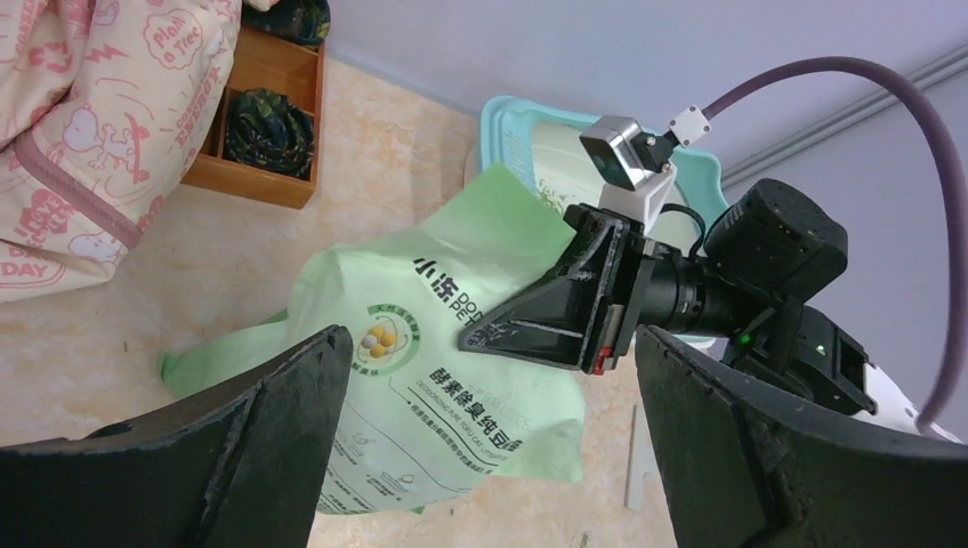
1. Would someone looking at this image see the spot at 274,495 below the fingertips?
Yes.
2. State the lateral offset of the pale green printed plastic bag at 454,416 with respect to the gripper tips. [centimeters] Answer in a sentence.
The lateral move that lines the hand up with the pale green printed plastic bag at 454,416 is 2.4 centimeters to the left.
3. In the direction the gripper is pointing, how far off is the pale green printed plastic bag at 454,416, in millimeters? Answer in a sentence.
Only counting the approach direction, the pale green printed plastic bag at 454,416 is forward of the fingertip plane by 56 millimeters.
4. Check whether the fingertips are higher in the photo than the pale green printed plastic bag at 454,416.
Yes.
